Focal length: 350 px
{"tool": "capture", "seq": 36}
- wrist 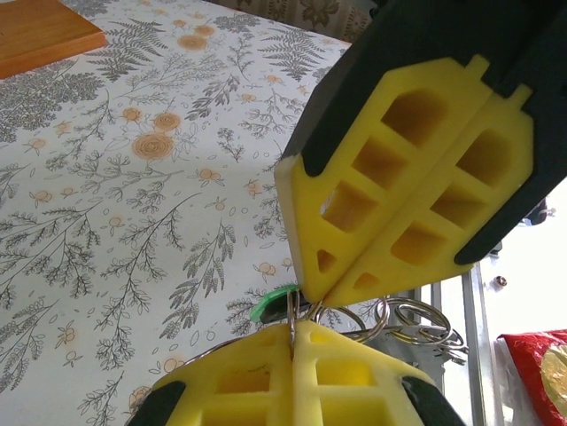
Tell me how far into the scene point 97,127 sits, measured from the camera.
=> Around 35.3 centimeters
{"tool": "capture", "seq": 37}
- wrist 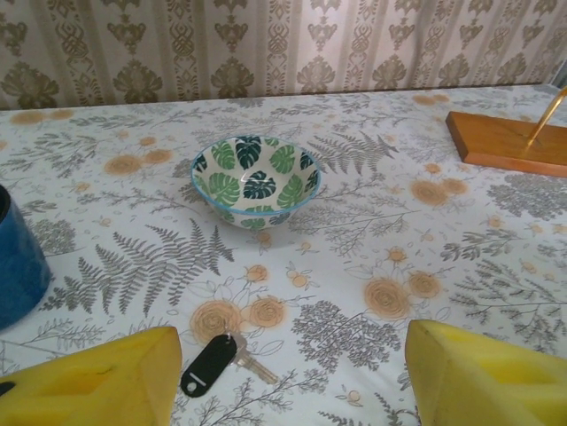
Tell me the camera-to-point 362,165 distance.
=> Around 44.7 centimeters
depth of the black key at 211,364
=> Around 24.5 centimeters
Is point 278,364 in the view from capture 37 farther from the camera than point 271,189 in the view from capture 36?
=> No
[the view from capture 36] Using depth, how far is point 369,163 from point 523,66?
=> Around 3.5 centimeters
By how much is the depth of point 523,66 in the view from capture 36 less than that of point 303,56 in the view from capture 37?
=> 48.9 centimeters
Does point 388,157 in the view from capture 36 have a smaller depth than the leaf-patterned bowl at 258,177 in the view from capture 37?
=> Yes
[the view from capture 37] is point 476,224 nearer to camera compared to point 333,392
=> No
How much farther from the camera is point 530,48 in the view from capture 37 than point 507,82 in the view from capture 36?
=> 59.9 centimeters
